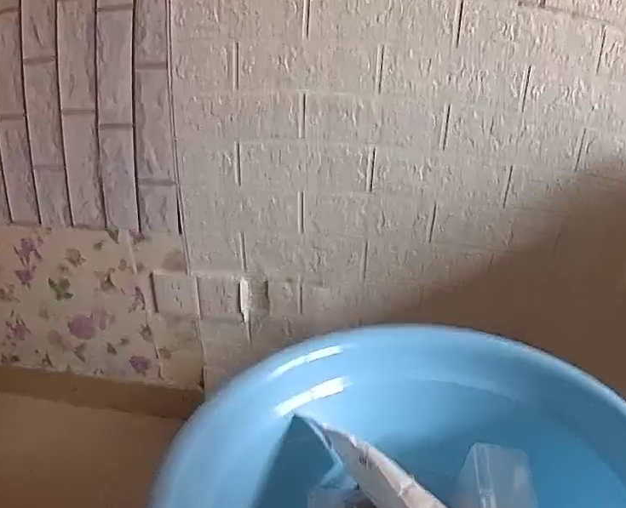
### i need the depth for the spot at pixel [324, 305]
0.886 m

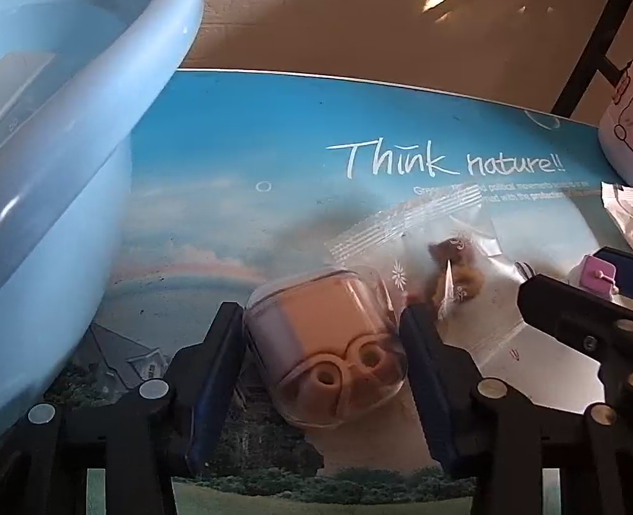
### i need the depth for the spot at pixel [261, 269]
0.147 m

